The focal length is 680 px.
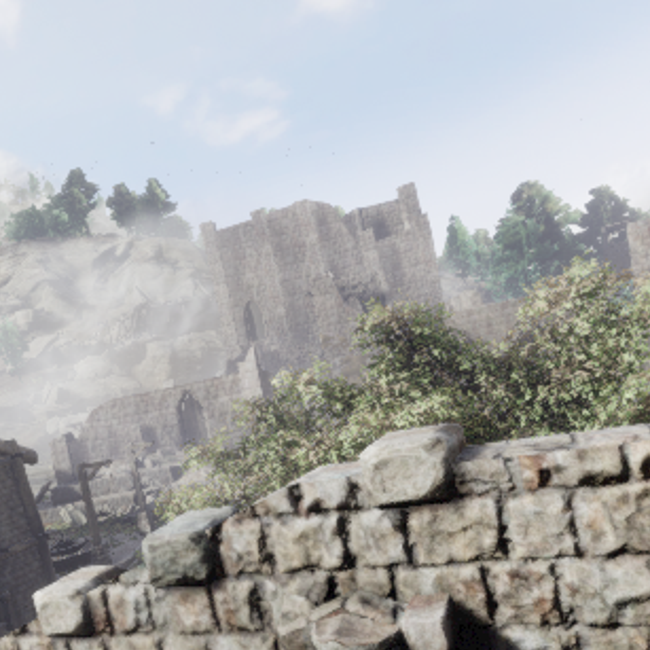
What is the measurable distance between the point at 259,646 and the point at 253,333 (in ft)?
199

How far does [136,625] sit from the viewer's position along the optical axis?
18.8ft

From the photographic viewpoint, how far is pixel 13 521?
69.3ft

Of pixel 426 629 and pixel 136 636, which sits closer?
pixel 426 629

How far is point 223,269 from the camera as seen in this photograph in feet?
213

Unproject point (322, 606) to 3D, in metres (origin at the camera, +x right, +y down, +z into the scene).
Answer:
(-0.03, 2.17, 4.98)

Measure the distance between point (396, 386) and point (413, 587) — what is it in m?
5.99

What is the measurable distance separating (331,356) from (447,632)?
164 feet

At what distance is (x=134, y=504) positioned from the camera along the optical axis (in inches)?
1526

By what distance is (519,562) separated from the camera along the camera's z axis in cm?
463

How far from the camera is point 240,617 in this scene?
5.37 meters

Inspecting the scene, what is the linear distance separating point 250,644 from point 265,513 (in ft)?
3.82

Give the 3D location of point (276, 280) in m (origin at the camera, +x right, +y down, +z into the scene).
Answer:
(-4.88, -3.80, 64.43)

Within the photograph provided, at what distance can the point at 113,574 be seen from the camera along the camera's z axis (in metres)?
6.32

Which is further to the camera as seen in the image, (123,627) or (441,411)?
(441,411)

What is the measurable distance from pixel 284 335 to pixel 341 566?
194 ft

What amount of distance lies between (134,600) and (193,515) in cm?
93

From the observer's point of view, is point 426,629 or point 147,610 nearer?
point 426,629

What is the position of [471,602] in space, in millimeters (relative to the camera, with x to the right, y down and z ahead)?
(1025, 1992, 4735)

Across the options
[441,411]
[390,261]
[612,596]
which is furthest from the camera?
[390,261]

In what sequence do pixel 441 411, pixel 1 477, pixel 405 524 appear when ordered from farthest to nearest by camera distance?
pixel 1 477
pixel 441 411
pixel 405 524

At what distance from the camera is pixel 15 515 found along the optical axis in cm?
2130

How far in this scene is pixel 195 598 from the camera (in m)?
5.51
